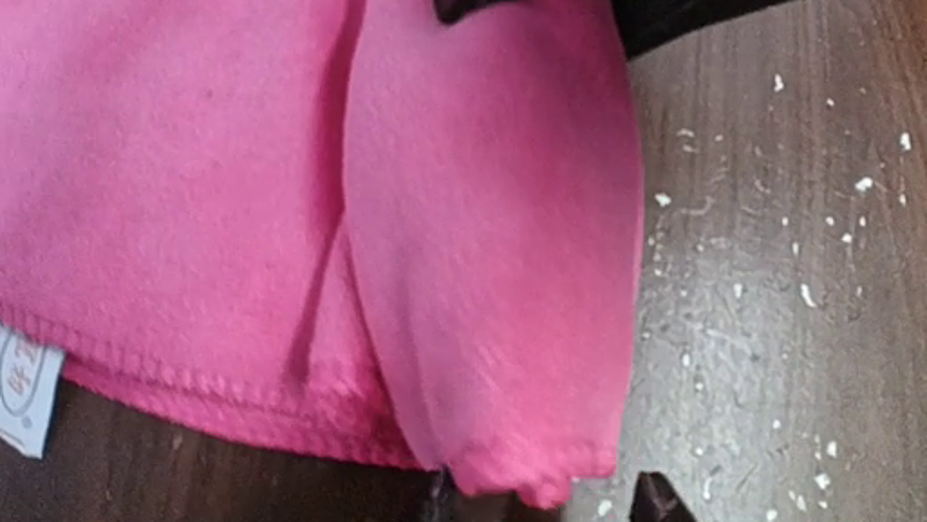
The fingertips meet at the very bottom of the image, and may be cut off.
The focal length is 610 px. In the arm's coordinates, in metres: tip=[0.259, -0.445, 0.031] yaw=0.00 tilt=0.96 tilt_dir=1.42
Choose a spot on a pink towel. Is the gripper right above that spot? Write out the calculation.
Pink towel: pixel (308, 217)
Where the gripper would land: (524, 501)
Error right in the image: about -0.047 m
Error up in the image: about 0.052 m
Image right, in the arm's axes = (cos(yaw), sin(yaw)) = (cos(0.00), sin(0.00)) = (1.000, 0.000)
Image up, in the arm's axes = (-sin(yaw), cos(yaw)) = (0.000, 1.000)
Move = error right * image right + error up * image up = -0.047 * (1.000, 0.000) + 0.052 * (0.000, 1.000) = (-0.047, 0.052) m
New position = tip + move = (0.259, -0.445) + (-0.047, 0.052) = (0.212, -0.393) m
Distance to move = sqrt((-0.047)^2 + 0.052^2) = 0.070 m
Lined up (within 0.02 m)? 0.070 >= 0.02, so no
